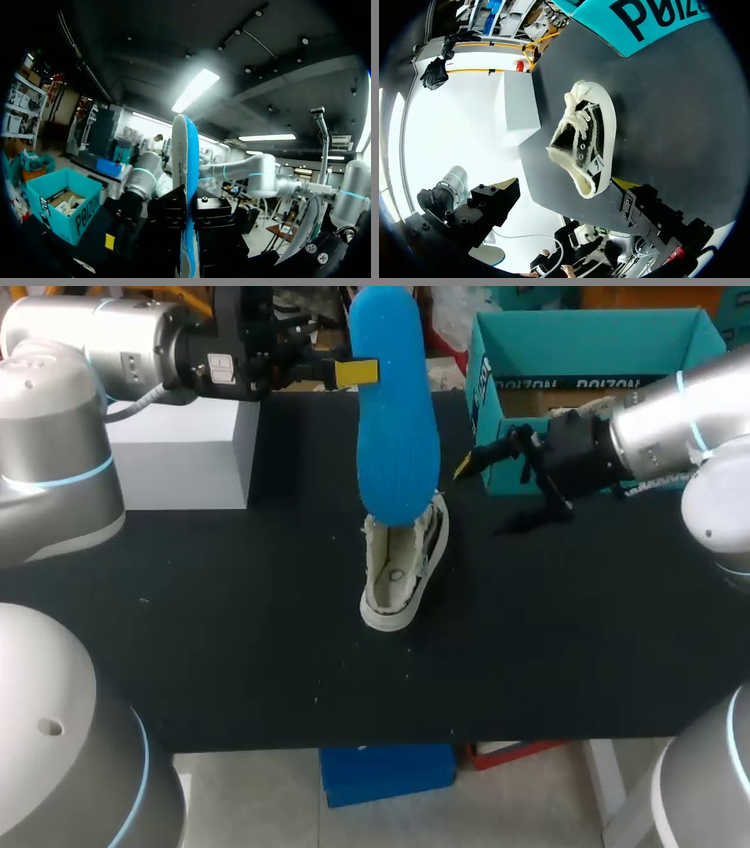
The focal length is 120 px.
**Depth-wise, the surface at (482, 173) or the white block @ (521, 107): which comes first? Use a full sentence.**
Between the surface at (482, 173) and the white block @ (521, 107), the one closer to the camera is the white block @ (521, 107).

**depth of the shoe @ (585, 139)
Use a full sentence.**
The shoe @ (585, 139) lies at roughly 8.5 inches from the camera.

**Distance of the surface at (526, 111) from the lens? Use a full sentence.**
The surface at (526, 111) appears at a camera distance of 18.5 inches.

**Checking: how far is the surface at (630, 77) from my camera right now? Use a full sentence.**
The surface at (630, 77) has a depth from the camera of 7.6 inches.

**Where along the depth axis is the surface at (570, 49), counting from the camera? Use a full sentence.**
The surface at (570, 49) has a depth from the camera of 12.2 inches.

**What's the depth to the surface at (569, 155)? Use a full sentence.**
The surface at (569, 155) lies at roughly 7.8 inches from the camera.

